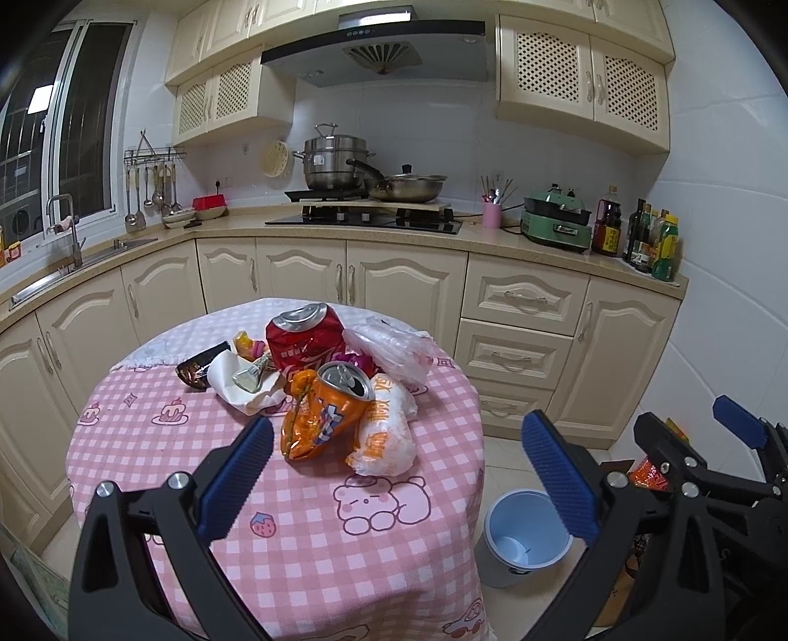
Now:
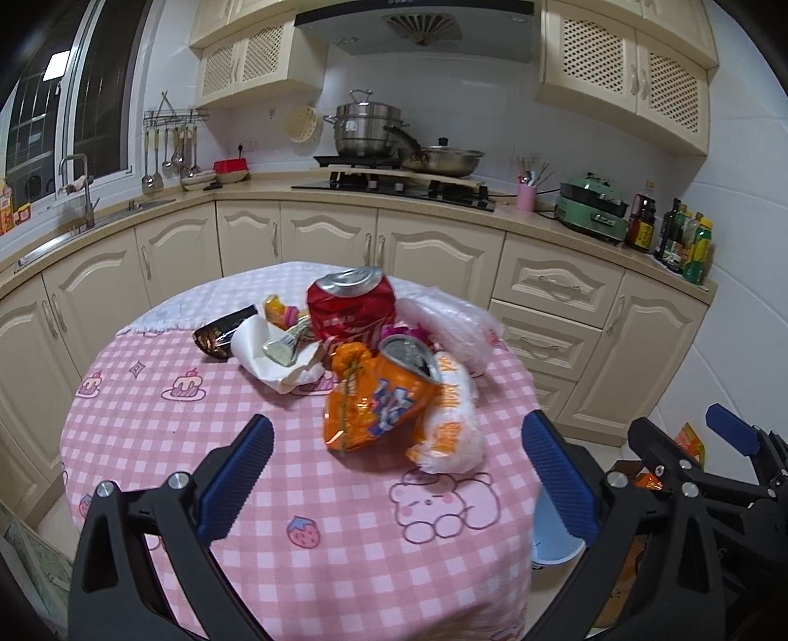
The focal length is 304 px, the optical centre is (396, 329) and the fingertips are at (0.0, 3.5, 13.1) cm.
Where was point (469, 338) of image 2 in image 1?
[399, 360]
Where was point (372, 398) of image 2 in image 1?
[320, 415]
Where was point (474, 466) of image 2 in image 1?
[405, 470]
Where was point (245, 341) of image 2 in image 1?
[218, 373]
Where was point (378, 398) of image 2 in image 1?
[323, 415]
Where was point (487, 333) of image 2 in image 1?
[417, 354]
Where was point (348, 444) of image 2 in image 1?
[296, 453]
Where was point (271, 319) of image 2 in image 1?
[241, 353]
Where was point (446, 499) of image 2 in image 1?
[382, 499]
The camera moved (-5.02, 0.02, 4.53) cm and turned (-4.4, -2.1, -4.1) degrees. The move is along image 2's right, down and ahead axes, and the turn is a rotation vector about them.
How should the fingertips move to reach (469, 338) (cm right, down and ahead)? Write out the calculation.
Match in image 1: (399, 360)
Lens distortion: small
Corrected for the turn = (399, 360) rotated by (4.4, 2.1, 4.1) degrees = (409, 337)
Disparity in x = 409 - 469 = -60 px
Pixels from centre = 409 - 396 = 13 px
Depth = (focal length * move right - pixels from centre * move ahead) / disparity = (304 * (-5.02) - 13 * 4.53) / (-60) = (-1526.08 - 58.89) / (-60) = -1584.97 / (-60) = 26.4 cm
Right of the camera = (x - centre x) * depth / focal length = (469 - 396) * 26.4 / 304 = 6.3 cm
Down from the camera = (y - centre y) * depth / focal length = (338 - 329) * 26.4 / 304 = 0.8 cm
Offset = (right, down, depth) - fingertips = (6.3, 0.8, 26.4) - (0.0, 3.5, 13.1) = (6.3, -2.7, 13.3) cm
Between the fingers? no
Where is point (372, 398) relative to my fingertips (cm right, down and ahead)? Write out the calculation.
Match in image 1: (320, 415)
Lens distortion: too large to triangulate
Depth ≈ 21.4 cm
Right of the camera = (x - centre x) * depth / focal length = (372 - 396) * 21.4 / 304 = -1.7 cm
Down from the camera = (y - centre y) * depth / focal length = (398 - 329) * 21.4 / 304 = 4.9 cm
Offset = (right, down, depth) - fingertips = (-1.7, 4.9, 21.4) - (0.0, 3.5, 13.1) = (-1.7, 1.4, 8.3) cm
Between the fingers? no
